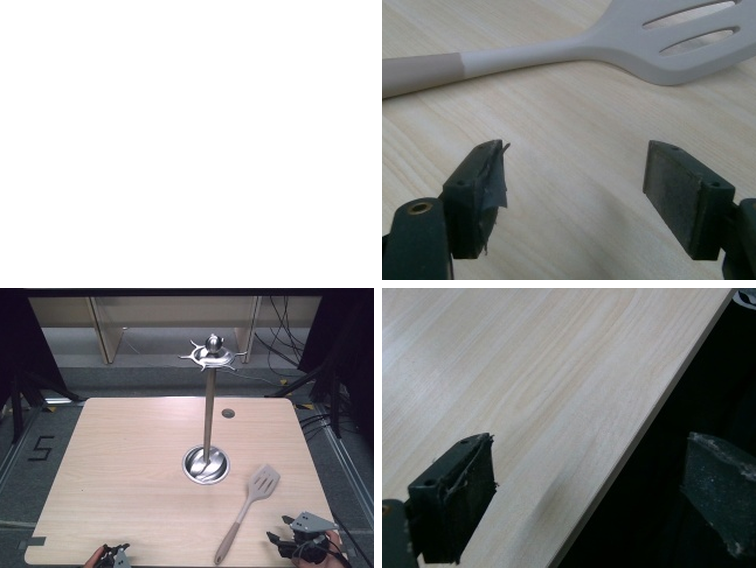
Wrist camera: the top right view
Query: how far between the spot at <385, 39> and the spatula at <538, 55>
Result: 10.7 centimetres or so.
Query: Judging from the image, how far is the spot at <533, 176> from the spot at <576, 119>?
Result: Just about 4.4 centimetres.
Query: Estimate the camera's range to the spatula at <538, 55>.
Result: Looks like 16.8 centimetres.
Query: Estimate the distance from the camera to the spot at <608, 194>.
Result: Maybe 13.3 centimetres.
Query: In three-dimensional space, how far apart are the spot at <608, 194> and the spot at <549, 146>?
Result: My estimate is 4.0 centimetres.
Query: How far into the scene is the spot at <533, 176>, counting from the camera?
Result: Looks like 13.3 centimetres.
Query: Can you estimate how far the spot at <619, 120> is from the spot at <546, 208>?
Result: Close to 6.9 centimetres.
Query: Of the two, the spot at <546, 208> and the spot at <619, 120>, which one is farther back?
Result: The spot at <619, 120>, by depth.
